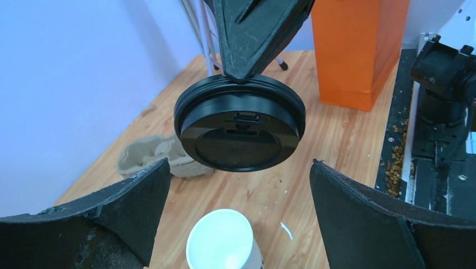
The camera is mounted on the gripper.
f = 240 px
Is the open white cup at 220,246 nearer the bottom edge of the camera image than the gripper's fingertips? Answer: Yep
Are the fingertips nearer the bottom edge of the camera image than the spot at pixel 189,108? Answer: Yep
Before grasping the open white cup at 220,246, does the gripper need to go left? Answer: Yep
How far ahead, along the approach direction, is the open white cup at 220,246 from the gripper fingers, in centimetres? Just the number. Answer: 2.1
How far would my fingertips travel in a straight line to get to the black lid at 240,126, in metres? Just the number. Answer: 0.024
